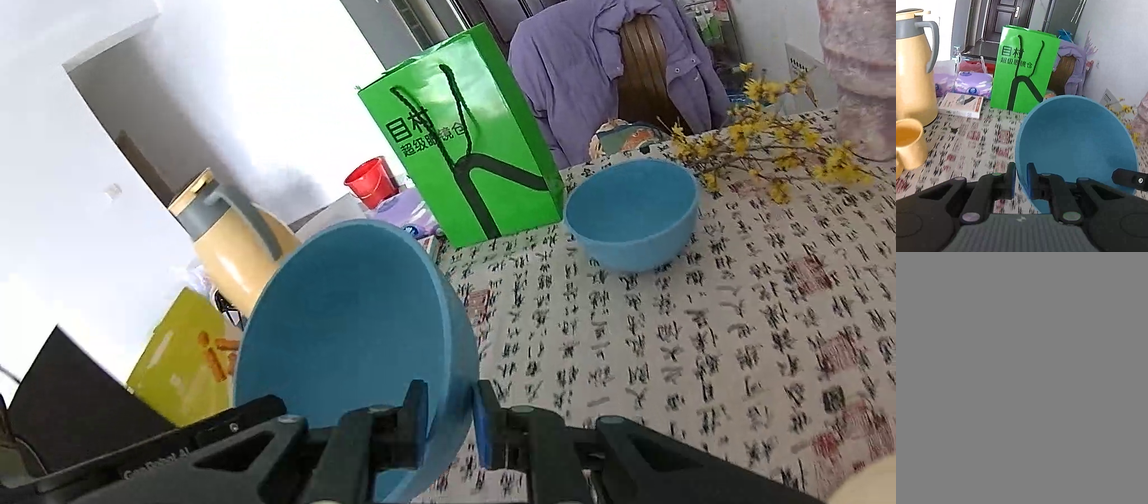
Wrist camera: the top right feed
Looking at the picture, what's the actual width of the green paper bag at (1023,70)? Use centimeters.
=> The span of the green paper bag at (1023,70) from edge to edge is 17.1 cm.
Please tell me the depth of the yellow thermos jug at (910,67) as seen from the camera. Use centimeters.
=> Measured from the camera, the yellow thermos jug at (910,67) is 32.2 cm away.
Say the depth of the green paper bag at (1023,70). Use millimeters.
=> The estimated depth of the green paper bag at (1023,70) from the camera is 504 mm.
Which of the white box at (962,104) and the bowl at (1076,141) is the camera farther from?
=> Given the white box at (962,104) and the bowl at (1076,141), the farther one from the lens is the white box.
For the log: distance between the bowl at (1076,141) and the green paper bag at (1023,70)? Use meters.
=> From the bowl at (1076,141) to the green paper bag at (1023,70) it is 0.348 m.
